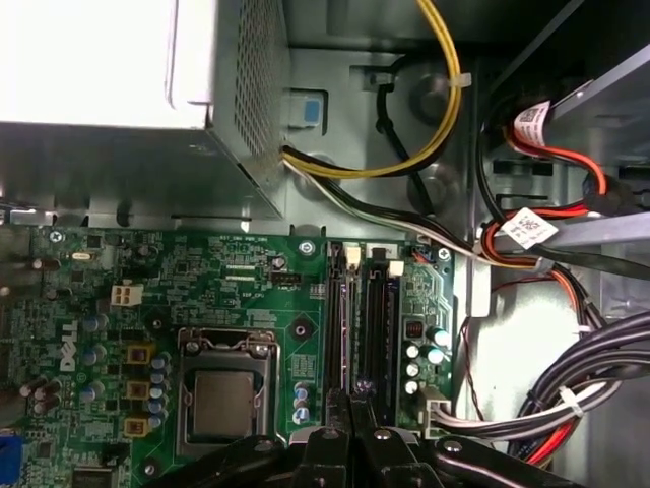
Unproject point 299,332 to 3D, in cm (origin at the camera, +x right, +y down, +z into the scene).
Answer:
(-1.3, 4.4, 21.2)

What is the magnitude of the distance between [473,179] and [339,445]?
173 millimetres

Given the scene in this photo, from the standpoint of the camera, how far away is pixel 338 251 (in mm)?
211

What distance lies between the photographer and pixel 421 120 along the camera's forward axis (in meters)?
0.228

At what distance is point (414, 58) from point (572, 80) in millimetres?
101

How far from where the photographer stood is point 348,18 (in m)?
0.200

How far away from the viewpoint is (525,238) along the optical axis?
0.490ft

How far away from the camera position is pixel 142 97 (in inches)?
2.86

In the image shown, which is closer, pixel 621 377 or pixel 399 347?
pixel 621 377

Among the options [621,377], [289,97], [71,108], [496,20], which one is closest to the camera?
[71,108]

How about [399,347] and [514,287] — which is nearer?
[399,347]

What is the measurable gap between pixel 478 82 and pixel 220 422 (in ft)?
0.754

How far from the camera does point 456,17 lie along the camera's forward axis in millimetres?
192

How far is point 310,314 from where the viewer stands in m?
0.213

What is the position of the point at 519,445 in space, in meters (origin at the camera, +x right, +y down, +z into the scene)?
(0.083, 0.083, 0.168)

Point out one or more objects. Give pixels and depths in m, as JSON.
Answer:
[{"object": "long black slot rails", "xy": [376, 325], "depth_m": 0.206}]

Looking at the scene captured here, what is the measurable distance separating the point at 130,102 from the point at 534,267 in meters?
0.177

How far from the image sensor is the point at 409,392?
0.200 m
